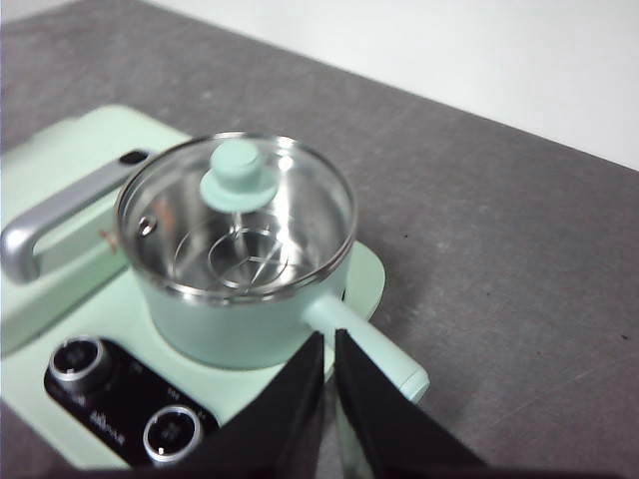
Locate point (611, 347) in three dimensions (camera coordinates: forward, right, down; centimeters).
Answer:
(41.4, 26.0, 10.1)

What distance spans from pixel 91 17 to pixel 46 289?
27.55 inches

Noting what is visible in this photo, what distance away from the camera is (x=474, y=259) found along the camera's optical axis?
479mm

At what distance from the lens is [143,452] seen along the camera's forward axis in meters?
0.273

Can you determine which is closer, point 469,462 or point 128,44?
point 469,462

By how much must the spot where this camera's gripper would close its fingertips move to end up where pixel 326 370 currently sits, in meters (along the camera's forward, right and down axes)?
(0.194, -0.001, 0.064)

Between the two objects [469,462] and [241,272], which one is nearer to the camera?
[469,462]

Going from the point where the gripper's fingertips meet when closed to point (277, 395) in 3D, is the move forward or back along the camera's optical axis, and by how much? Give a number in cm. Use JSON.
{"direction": "back", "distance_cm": 3.7}

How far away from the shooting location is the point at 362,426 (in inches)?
3.04

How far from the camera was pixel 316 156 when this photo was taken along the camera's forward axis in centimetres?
33.5

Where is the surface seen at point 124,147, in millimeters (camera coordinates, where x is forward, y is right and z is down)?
(427, -192, -86)

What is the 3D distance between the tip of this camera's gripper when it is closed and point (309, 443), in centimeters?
3.3

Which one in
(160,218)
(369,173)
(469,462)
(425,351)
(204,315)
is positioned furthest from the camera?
(369,173)

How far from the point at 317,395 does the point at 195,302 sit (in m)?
0.175

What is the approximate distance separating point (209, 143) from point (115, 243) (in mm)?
107

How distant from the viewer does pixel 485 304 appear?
1.439ft

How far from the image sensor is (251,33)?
2.662 feet

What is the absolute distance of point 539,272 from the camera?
18.59 inches

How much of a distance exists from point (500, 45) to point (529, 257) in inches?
12.12

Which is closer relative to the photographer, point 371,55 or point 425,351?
point 425,351

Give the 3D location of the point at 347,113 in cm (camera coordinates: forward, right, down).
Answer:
(65.8, 3.0, -18.3)

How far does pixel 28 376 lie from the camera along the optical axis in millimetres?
300

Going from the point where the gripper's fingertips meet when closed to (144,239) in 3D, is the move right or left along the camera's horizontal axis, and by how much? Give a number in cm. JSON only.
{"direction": "left", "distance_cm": 12.3}

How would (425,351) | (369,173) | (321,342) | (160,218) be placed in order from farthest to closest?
(369,173) > (425,351) > (160,218) > (321,342)

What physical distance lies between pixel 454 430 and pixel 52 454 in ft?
0.973

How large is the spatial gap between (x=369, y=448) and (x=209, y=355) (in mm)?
254

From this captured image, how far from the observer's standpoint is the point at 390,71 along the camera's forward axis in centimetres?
71.5
